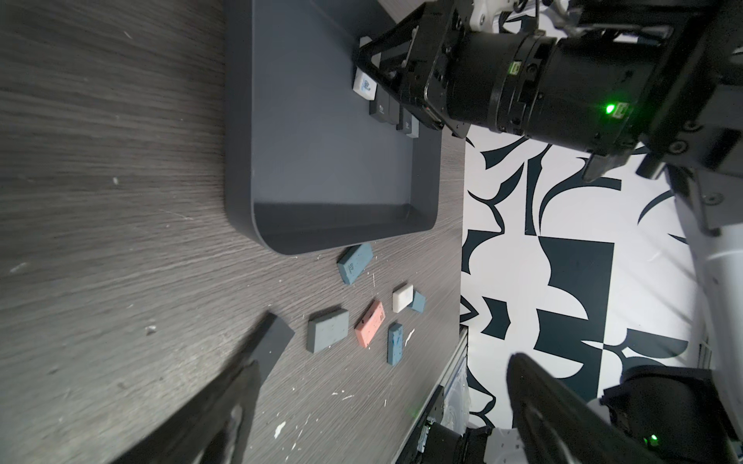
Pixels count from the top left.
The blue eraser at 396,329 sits 11 in from the gripper's fingertips.
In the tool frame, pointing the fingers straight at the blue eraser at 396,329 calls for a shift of 1 in right and 8 in down.
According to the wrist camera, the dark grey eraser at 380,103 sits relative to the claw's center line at 3 in up.
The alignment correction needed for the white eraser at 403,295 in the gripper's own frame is 1 in right and 6 in down.
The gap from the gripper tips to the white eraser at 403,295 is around 11 in.
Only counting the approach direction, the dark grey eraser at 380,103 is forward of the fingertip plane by 9 in.
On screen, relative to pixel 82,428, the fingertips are higher.
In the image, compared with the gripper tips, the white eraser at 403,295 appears higher.
